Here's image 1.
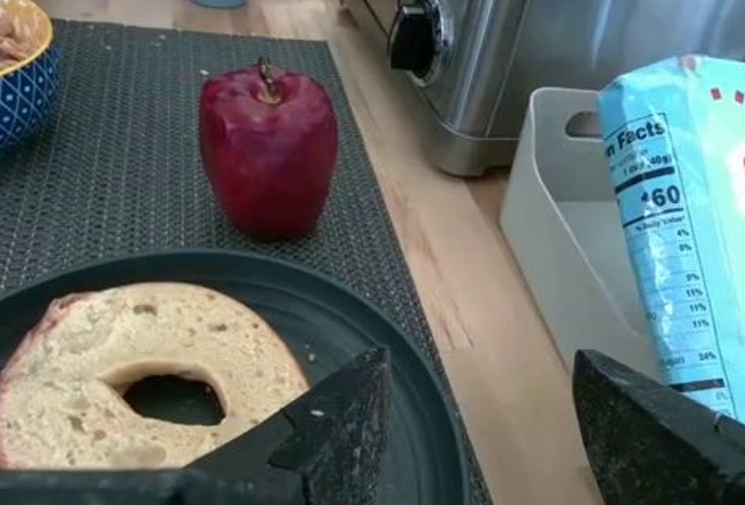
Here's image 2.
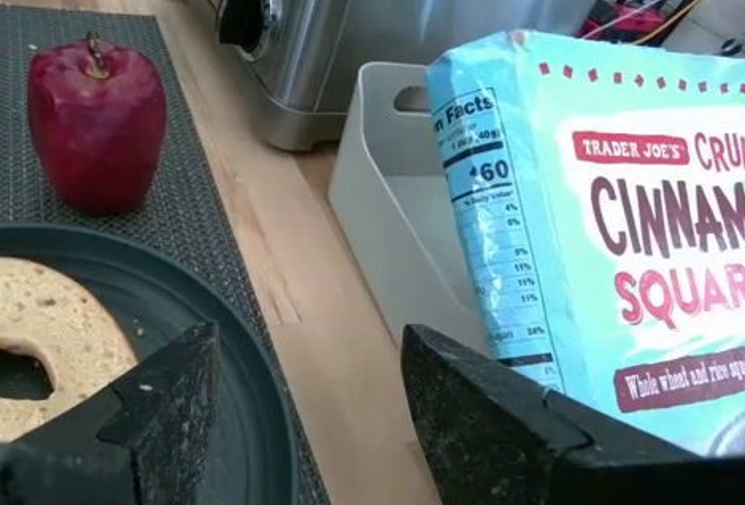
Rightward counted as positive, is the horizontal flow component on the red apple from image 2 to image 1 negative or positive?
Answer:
positive
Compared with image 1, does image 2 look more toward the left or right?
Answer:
right
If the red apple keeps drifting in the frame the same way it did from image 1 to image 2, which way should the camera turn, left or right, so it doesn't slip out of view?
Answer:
left
